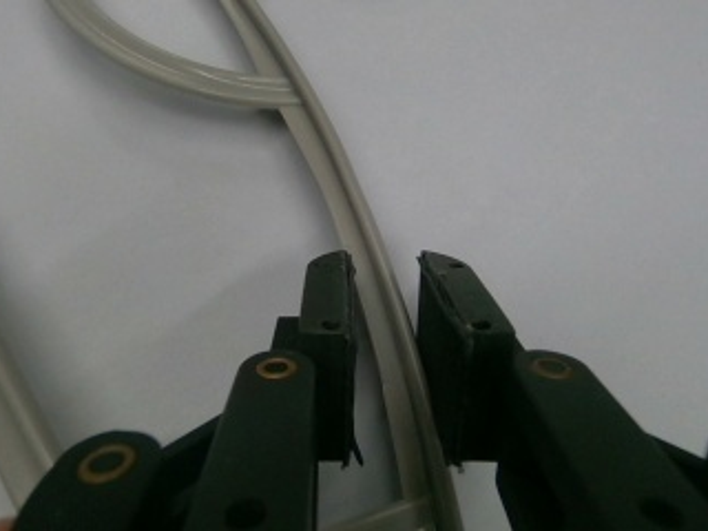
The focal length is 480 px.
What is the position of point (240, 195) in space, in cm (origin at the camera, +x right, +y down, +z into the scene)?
(-2.9, -1.8, 12.0)

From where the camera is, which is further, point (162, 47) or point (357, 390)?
point (162, 47)

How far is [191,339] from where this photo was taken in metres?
0.107

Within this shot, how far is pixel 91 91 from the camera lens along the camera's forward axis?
126 mm

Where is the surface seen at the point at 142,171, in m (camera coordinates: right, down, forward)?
(-0.054, -0.024, 0.120)

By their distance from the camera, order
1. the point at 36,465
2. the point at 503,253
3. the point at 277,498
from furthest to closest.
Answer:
1. the point at 503,253
2. the point at 36,465
3. the point at 277,498

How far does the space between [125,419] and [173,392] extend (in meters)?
0.011

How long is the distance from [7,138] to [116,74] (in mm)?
32

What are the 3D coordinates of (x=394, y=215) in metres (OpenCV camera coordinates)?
(0.010, -0.013, 0.123)

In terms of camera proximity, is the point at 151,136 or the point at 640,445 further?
the point at 151,136

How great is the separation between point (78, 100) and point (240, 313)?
0.243 ft

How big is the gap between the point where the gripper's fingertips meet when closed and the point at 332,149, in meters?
0.039

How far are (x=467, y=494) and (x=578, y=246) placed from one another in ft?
0.229

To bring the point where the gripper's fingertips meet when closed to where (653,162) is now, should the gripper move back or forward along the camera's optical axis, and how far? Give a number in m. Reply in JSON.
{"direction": "forward", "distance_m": 0.022}

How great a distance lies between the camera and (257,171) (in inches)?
4.84

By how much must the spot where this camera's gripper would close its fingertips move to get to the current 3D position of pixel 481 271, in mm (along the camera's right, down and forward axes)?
(26, -6, 6)

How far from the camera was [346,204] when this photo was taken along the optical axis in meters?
0.102

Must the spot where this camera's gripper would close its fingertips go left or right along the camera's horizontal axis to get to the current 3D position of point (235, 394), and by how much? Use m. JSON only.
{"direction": "left", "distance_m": 0.021}

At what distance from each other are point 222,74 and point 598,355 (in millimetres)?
117

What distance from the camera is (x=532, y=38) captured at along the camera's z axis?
0.147 metres

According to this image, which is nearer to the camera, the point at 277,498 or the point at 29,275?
the point at 277,498

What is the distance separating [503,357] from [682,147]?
0.107 metres

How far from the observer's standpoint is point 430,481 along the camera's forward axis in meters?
0.085

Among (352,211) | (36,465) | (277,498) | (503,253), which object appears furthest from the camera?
(503,253)

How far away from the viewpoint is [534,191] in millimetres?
129

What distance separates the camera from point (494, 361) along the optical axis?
2.89 inches

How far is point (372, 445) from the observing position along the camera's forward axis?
0.297 ft
